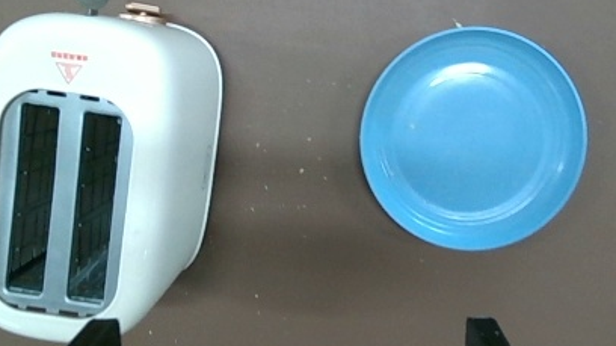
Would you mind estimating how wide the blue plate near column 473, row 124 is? 198 millimeters
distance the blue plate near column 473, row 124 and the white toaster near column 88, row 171 325 millimeters
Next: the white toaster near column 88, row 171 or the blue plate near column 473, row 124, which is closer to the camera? the white toaster
